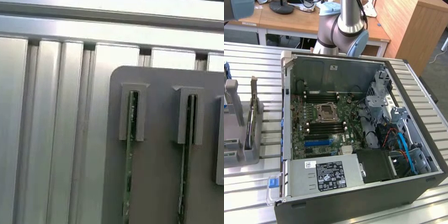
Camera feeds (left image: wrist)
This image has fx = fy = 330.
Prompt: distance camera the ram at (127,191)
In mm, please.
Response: 210

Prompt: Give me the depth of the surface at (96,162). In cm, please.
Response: 23.2

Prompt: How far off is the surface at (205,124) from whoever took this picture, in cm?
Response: 22.3

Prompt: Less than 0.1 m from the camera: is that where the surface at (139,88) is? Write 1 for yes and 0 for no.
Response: 0

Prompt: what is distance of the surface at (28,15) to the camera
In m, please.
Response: 0.245

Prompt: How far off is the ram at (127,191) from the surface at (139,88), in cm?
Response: 6.6

